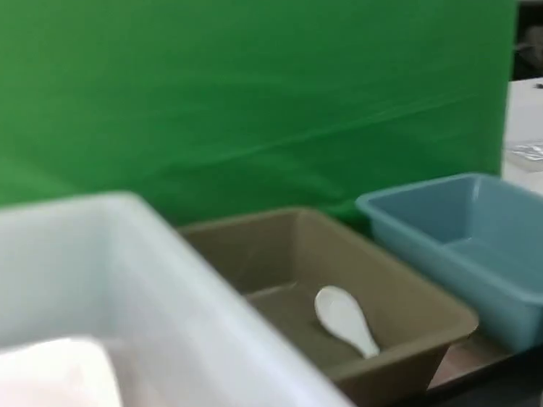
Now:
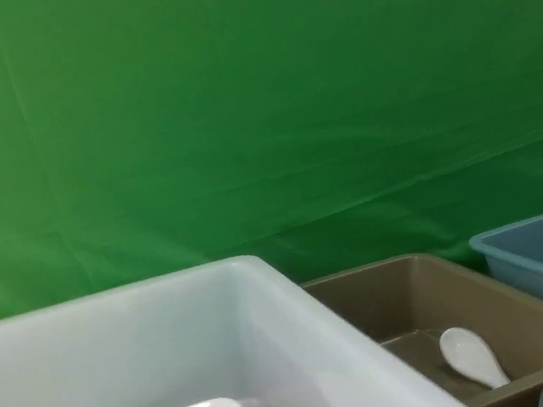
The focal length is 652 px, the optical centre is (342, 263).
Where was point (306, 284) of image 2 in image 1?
[185, 228]
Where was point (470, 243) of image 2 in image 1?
[356, 202]
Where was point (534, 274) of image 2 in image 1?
[412, 242]
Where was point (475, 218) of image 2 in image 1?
[364, 177]
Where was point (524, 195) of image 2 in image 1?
[414, 159]
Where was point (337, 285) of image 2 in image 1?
[218, 232]
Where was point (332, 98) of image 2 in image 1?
[232, 37]
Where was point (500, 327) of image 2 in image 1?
[373, 292]
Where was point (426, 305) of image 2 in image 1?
[306, 259]
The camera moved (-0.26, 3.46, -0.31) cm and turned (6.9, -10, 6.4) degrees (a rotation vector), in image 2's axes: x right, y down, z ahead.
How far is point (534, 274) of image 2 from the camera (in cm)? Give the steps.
Same point in image 1: (412, 242)
Lens distortion: small
With the camera's turn undone = (412, 242) rotated by (-6.9, 10, -6.4) degrees = (532, 307)
Parallax in y = 307 - 274 = 33 px
Pixels from centre = 307 - 263 = 44 px
Depth = (focal length × move down - pixels from centre × move ahead) / parallax = (652 × 3.46 - 44 × (-0.31)) / 33 = (2255.92 - (-13.64)) / 33 = 2269.56 / 33 = 68.8 cm
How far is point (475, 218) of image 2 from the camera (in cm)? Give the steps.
Same point in image 1: (364, 177)
Lens distortion: small
With the camera's turn undone = (364, 177) rotated by (-6.9, 10, -6.4) degrees = (473, 247)
Parallax in y = 247 - 218 = 29 px
Pixels from centre = 247 - 263 = -16 px
Depth = (focal length × move down - pixels from centre × move ahead) / parallax = (652 × 3.46 - (-16) × (-0.31)) / 29 = (2255.92 - 4.96) / 29 = 2250.96 / 29 = 77.6 cm
